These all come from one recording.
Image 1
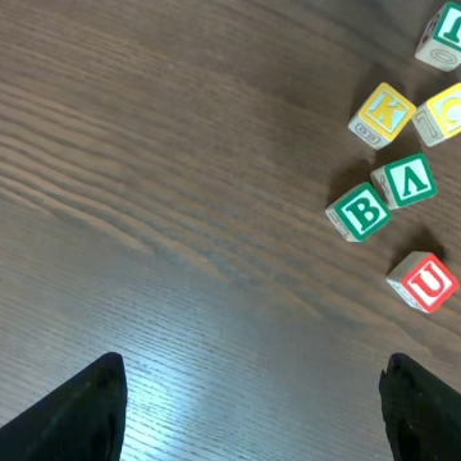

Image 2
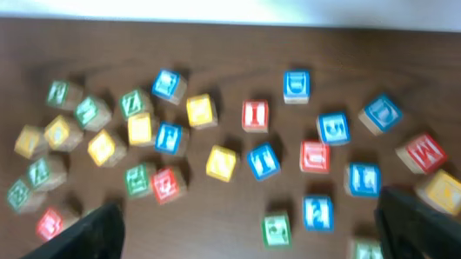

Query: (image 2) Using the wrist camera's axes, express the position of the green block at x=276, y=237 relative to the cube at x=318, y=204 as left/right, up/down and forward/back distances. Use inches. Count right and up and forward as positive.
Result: -1.7, -1.5, +0.0
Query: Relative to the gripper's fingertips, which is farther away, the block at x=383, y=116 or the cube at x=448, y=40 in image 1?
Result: cube
